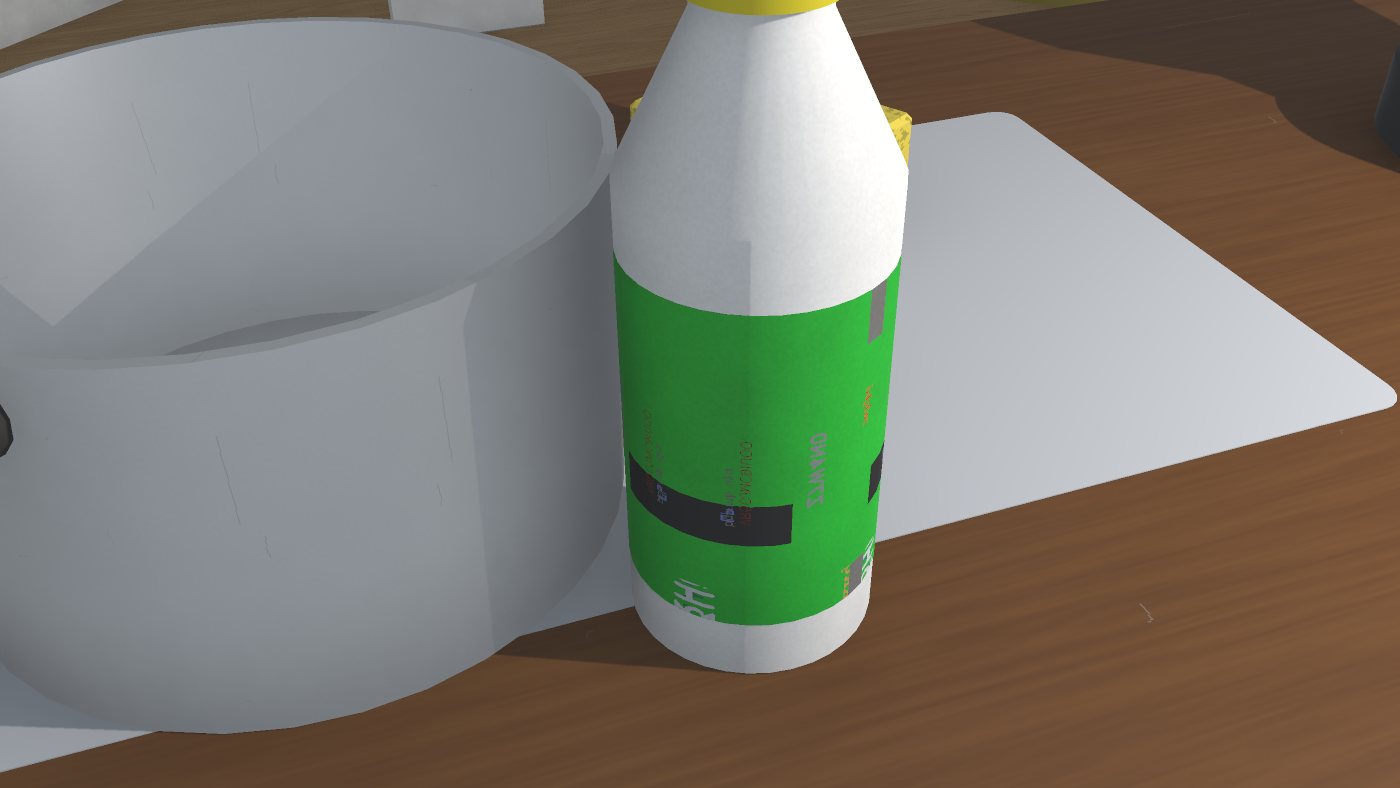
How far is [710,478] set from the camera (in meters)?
0.255

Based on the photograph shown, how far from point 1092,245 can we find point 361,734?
0.954ft

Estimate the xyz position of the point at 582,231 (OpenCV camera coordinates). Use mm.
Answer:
(-24, -33, 263)

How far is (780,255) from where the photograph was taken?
0.736 ft

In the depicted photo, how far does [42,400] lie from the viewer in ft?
0.723

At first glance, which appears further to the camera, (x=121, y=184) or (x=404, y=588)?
(x=121, y=184)

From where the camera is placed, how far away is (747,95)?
0.218 meters

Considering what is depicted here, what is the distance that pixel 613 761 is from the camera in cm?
26.7

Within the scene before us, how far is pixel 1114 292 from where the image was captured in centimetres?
41.5

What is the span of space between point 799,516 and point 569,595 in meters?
0.072

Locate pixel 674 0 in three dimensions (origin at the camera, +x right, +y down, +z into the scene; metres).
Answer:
(-0.061, -0.945, 3.108)

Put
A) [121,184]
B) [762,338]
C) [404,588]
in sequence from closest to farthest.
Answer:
1. [762,338]
2. [404,588]
3. [121,184]

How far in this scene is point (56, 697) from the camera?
279 millimetres

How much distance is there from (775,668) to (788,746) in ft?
0.067

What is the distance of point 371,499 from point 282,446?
22 millimetres

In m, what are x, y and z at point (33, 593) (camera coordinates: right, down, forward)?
(-0.131, 0.039, 0.255)

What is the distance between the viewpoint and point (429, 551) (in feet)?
0.861

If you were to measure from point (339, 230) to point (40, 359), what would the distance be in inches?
6.83

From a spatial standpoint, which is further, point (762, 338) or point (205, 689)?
point (205, 689)

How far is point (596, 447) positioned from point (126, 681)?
110mm

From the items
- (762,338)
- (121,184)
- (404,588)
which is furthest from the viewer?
(121,184)

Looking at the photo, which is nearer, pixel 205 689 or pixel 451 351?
pixel 451 351

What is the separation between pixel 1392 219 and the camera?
454mm
